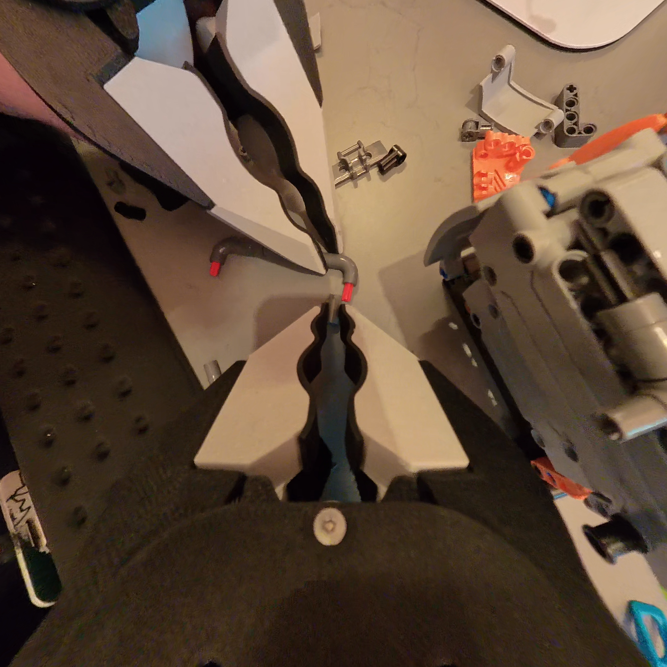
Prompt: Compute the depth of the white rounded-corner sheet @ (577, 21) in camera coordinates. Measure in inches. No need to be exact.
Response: 6 in

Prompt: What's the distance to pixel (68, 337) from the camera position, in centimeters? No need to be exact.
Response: 15 cm

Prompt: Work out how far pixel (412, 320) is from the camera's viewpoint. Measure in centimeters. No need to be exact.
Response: 15 cm

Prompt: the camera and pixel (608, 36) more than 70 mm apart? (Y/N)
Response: Y

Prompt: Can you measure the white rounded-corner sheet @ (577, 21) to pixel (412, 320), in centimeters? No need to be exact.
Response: 19 cm

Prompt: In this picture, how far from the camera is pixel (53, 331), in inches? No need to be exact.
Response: 6 in

